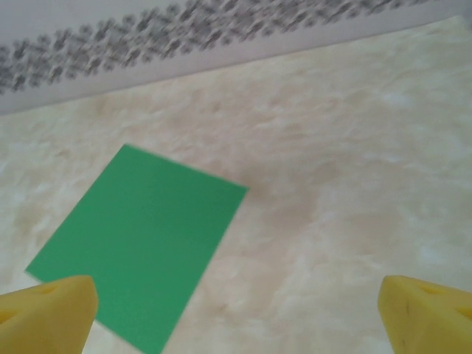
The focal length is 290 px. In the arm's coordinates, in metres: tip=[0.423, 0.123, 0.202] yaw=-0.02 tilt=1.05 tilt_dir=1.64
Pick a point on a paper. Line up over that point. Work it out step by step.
Paper: at (141, 244)
Where the gripper would land: (268, 342)
Offset right in the picture ~ -0.129 m
Offset up in the picture ~ 0.092 m
Picture right, in the arm's axes = (cos(yaw), sin(yaw)) = (cos(-0.02), sin(-0.02)) = (1.000, -0.020)
Picture up, in the arm's axes = (-sin(yaw), cos(yaw)) = (0.020, 1.000)
Move = offset right * picture right + offset up * picture up = -0.129 * (1.000, -0.020) + 0.092 * (0.020, 1.000) = (-0.127, 0.095) m
Goal = tip + move = (0.423, 0.123) + (-0.127, 0.095) = (0.296, 0.218) m
Distance to move = sqrt((-0.127)**2 + 0.095**2) = 0.159 m
Lined up before the move (within 0.02 m)? 0.159 >= 0.02, so no
